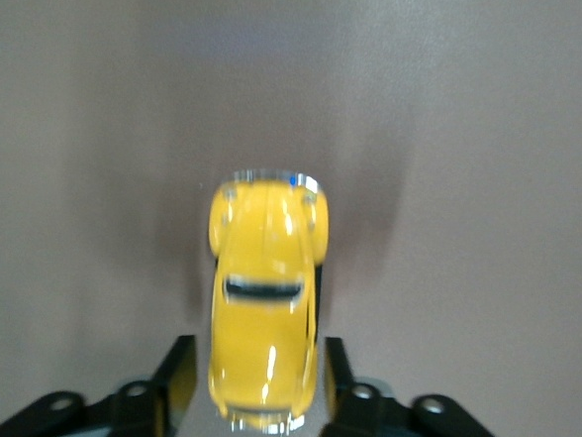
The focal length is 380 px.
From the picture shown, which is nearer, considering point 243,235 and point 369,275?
point 243,235

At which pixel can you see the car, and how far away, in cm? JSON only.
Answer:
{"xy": [266, 316], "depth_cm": 13.0}

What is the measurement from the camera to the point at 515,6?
147mm

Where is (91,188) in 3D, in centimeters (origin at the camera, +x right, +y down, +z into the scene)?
(-8.4, -1.2, 15.9)

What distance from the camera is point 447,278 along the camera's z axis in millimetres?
166

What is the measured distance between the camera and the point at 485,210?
160 millimetres

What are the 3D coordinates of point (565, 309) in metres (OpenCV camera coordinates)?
(0.121, 0.040, 0.168)

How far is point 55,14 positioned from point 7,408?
177 mm

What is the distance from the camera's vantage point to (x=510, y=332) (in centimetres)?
17.0

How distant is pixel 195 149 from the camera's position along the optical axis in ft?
0.513

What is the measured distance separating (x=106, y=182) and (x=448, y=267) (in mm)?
150

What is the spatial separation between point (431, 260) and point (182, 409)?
0.115 m

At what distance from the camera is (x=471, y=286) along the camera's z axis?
0.166 metres

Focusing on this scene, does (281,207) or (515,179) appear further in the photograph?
(515,179)

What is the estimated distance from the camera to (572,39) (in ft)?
0.488

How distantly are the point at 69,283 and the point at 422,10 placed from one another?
185 millimetres

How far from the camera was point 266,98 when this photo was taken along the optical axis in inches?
6.01
